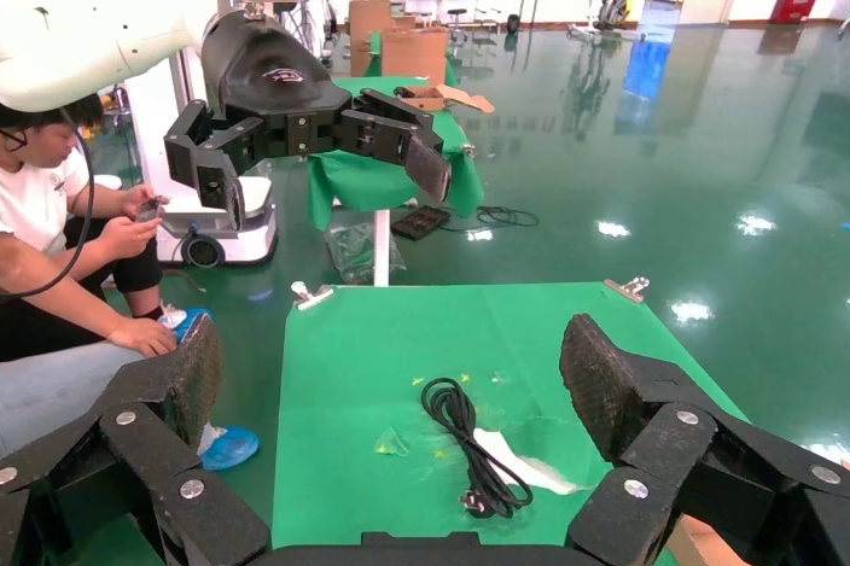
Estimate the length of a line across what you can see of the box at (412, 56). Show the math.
Real size ≈ 29.8 cm
Edges: (382, 56), (446, 56)
Size in the image = 446 - 382 = 64 px
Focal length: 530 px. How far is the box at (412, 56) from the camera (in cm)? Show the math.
Distance from the camera = focal length × real size / size in the image = 530 × 29.8 / 64 = 246.8 cm
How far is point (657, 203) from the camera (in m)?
2.56
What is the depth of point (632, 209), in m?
2.51
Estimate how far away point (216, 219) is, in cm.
228.6
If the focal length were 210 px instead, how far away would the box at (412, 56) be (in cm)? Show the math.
Distance from the camera = focal length × real size / size in the image = 210 × 29.8 / 64 = 97.8 cm
